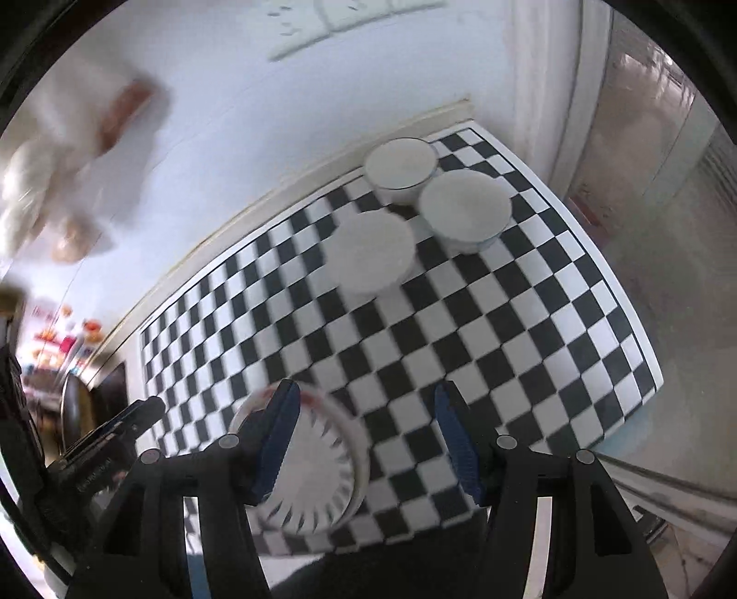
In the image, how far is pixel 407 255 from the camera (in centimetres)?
35.4

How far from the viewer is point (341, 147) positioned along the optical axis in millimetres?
427

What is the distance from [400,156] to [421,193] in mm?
91

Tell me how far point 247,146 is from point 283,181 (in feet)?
0.345

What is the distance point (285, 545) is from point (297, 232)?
52.6cm

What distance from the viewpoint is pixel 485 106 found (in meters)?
0.408

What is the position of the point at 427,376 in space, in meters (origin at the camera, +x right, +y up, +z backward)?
(0.071, -0.090, -0.349)

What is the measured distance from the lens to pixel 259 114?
307 mm

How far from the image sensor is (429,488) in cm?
30.3

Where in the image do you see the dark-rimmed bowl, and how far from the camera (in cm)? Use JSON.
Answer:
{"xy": [399, 166], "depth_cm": 39.9}

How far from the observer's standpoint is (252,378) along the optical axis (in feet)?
1.375

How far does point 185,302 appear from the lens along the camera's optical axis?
515 millimetres

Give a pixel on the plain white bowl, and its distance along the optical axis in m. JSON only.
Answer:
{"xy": [372, 252], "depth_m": 0.375}

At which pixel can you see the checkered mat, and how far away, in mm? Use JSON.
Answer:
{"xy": [529, 322], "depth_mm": 330}

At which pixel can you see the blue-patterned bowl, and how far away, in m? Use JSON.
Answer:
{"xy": [465, 210], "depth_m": 0.341}

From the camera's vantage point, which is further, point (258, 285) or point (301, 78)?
point (258, 285)

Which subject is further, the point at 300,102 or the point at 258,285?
the point at 258,285

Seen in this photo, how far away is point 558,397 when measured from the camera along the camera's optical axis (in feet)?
0.953

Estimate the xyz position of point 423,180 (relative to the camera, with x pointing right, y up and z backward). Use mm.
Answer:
(76, 181, -383)

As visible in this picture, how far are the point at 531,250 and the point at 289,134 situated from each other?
39.2 centimetres
